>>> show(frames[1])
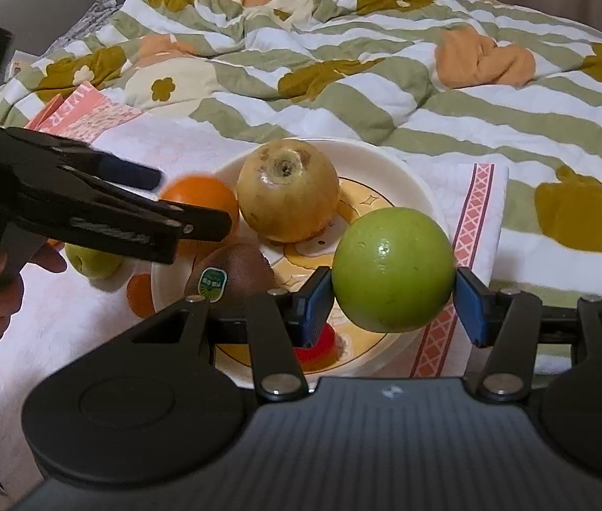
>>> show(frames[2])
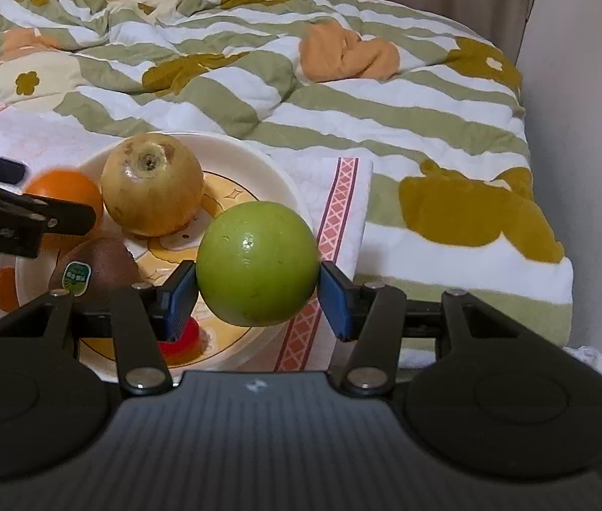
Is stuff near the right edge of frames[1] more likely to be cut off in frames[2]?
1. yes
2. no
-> 2.
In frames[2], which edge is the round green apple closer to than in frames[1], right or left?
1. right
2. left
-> 2.
